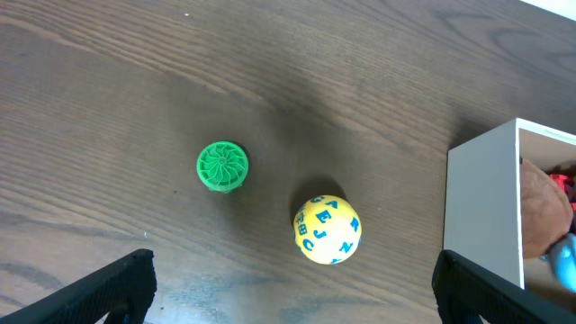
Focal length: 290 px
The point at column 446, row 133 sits 15.4 inches from the camera.
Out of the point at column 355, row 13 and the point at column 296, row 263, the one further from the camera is the point at column 355, row 13.
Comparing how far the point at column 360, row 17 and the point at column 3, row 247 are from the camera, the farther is the point at column 360, row 17.
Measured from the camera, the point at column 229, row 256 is 11.7 inches away.
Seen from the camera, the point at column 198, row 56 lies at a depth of 14.2 inches.
